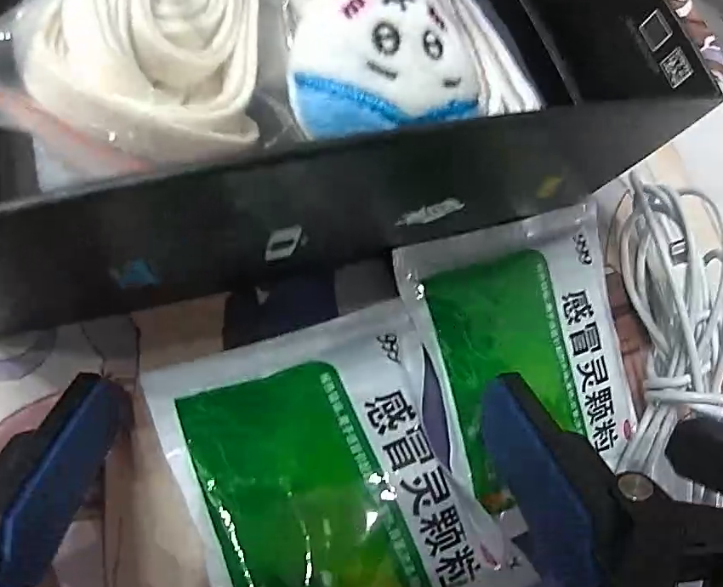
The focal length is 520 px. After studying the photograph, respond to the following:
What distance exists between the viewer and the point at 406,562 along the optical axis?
0.401 feet

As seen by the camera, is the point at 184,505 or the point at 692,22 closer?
the point at 184,505

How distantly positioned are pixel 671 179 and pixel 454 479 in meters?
0.143

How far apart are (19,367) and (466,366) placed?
0.115 meters

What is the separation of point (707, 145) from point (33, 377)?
266 mm

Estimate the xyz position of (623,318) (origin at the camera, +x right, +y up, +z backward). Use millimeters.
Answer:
(85, -10, -155)

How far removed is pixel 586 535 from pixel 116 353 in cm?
11.0

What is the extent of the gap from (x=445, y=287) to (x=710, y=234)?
0.131 metres

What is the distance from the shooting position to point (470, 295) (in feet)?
0.444

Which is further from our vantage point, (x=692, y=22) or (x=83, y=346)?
(x=692, y=22)

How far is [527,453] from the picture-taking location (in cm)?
9.4

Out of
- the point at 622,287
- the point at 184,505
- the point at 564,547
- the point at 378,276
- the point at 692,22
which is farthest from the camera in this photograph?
the point at 692,22

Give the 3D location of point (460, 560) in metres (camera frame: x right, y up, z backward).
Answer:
(0.028, -0.072, -0.127)

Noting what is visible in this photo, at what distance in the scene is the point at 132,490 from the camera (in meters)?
0.114

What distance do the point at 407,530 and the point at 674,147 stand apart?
0.178 meters

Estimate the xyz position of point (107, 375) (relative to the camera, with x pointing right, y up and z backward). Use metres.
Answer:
(-0.062, -0.022, -0.118)

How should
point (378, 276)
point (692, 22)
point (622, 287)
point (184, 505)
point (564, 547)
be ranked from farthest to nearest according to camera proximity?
point (692, 22) > point (622, 287) > point (378, 276) > point (184, 505) > point (564, 547)

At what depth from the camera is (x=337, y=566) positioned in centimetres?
11.8

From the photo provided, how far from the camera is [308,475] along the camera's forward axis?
0.119m

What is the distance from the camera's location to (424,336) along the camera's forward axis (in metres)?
0.132

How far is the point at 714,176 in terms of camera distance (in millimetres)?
188

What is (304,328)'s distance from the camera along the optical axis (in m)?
0.129

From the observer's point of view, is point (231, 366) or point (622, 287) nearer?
point (231, 366)
